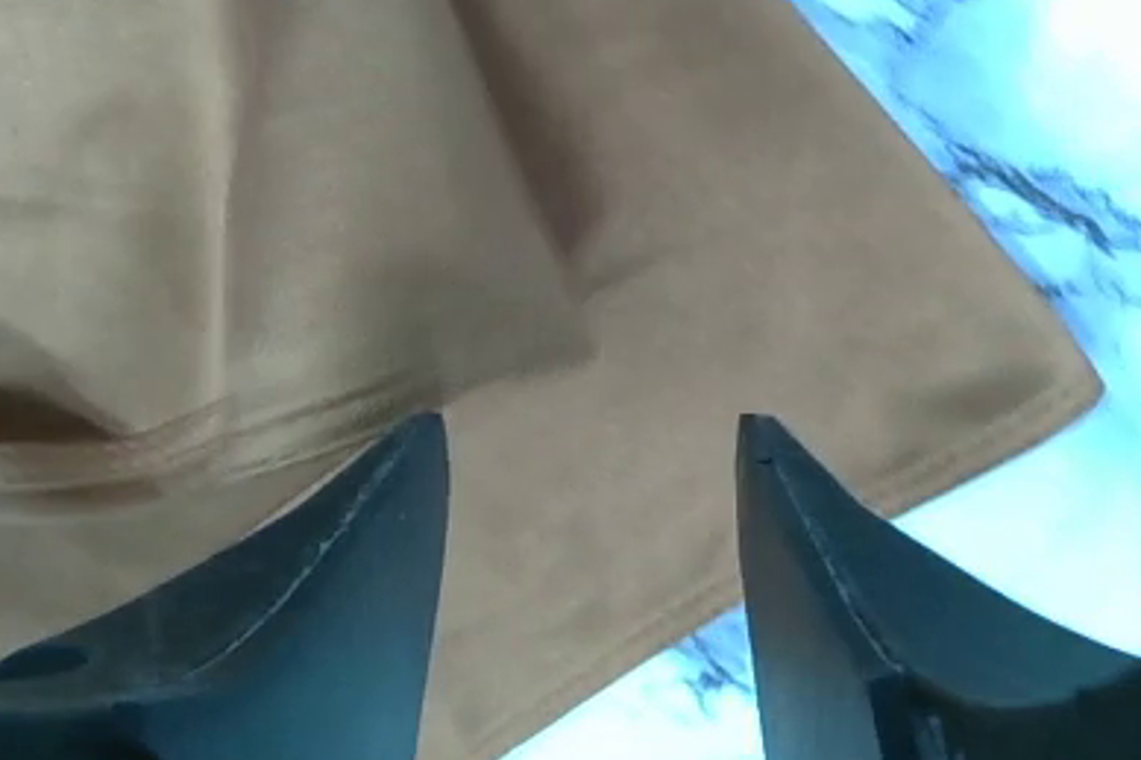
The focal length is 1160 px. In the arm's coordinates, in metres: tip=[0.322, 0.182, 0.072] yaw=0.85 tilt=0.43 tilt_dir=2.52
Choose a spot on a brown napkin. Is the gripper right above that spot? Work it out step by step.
Brown napkin: pixel (221, 63)
Where the gripper would land: (613, 269)
Gap right in the picture ≈ -0.062 m
Gap up in the picture ≈ 0.036 m
Picture right, in the arm's axes = (cos(yaw), sin(yaw)) = (cos(0.85), sin(0.85)) = (0.660, 0.751)
Picture up, in the arm's axes = (-sin(yaw), cos(yaw)) = (-0.751, 0.660)
Move = gap right · picture right + gap up · picture up = -0.062 · (0.660, 0.751) + 0.036 · (-0.751, 0.660) = (-0.068, -0.023) m
Target = tip + move = (0.322, 0.182) + (-0.068, -0.023) = (0.254, 0.159) m
Distance to move = √((-0.068)² + (-0.023)²) = 0.072 m
Lined up (within 0.02 m)? 0.072 ≥ 0.02, so no
